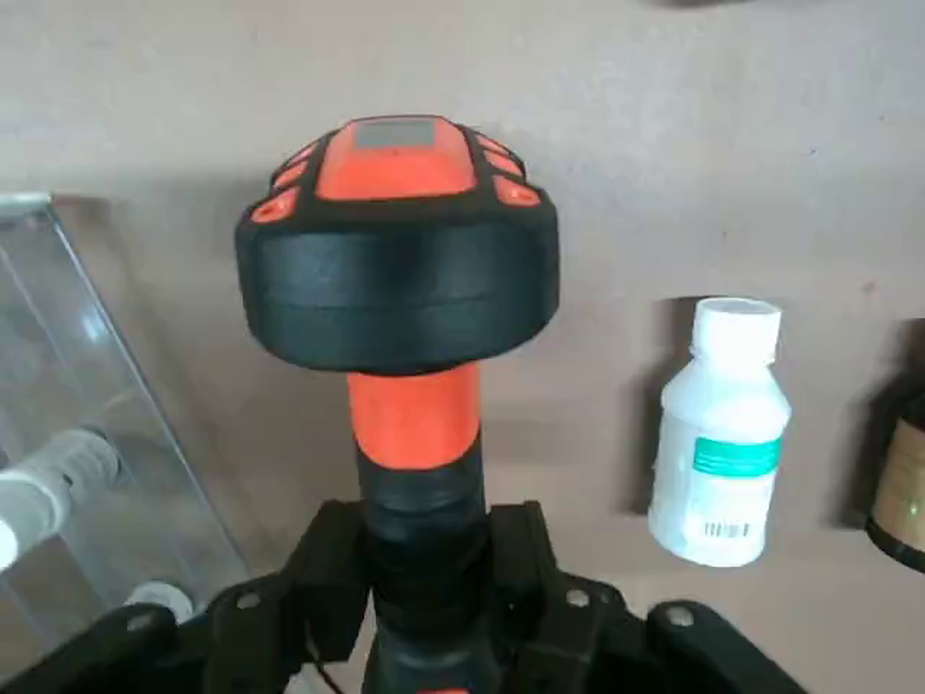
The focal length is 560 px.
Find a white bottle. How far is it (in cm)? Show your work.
Position in the image: (719, 434)
Edges: (694, 563), (747, 298)
Apparent size = √((747 − 694)² + (563 − 298)²) = 270 px
Physical size ≈ 10.4 cm
Distance from the camera = focal length × physical size / apparent size = 560 × 10.4 / 270 = 21.6 cm
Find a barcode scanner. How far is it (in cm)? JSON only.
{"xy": [398, 247], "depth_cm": 8.0}
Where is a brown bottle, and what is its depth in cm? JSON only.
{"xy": [902, 490], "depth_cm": 22.6}
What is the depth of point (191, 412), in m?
0.24
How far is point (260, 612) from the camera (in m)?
0.10
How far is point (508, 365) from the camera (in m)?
0.23
